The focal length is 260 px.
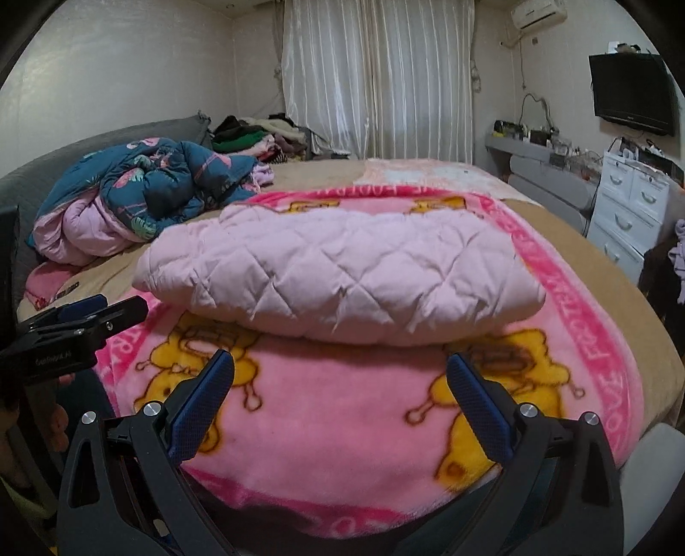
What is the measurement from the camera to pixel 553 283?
0.37m

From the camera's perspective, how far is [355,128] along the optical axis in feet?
8.19

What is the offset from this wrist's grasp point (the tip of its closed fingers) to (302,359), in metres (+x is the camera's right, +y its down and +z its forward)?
(-0.045, 0.055, 0.164)

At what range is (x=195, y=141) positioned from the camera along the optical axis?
5.611 feet

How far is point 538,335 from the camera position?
0.914 ft

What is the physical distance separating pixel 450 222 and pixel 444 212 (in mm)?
88

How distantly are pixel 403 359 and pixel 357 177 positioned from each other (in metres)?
1.10

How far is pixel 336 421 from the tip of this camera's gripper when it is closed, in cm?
14.4

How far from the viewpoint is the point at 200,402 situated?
0.08 metres

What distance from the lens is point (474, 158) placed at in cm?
251.5

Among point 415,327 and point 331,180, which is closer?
point 415,327

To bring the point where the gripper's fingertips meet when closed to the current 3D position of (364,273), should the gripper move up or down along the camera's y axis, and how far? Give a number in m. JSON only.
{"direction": "up", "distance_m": 0.044}

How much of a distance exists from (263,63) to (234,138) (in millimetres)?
1337

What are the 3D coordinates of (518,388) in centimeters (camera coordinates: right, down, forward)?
(19.4, 11.7, 22.0)

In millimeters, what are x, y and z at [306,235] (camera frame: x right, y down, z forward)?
(-44, -60, 341)

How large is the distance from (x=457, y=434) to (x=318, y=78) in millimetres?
3145

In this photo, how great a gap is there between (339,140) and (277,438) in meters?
2.99

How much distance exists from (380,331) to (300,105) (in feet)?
9.78

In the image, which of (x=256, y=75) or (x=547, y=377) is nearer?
(x=547, y=377)

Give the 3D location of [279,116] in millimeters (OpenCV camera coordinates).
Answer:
(-683, -1839, 2471)

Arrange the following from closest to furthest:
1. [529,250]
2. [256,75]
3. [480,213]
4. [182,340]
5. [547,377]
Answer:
[547,377] → [182,340] → [529,250] → [480,213] → [256,75]

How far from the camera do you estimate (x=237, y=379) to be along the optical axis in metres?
0.28

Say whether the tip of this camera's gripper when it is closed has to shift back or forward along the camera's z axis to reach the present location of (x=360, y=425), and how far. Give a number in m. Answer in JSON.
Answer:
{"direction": "forward", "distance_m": 0.096}

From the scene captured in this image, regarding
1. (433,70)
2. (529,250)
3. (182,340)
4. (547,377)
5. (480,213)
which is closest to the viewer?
(547,377)

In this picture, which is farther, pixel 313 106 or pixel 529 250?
pixel 313 106

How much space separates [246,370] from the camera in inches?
11.21

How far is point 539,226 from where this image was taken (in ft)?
1.99
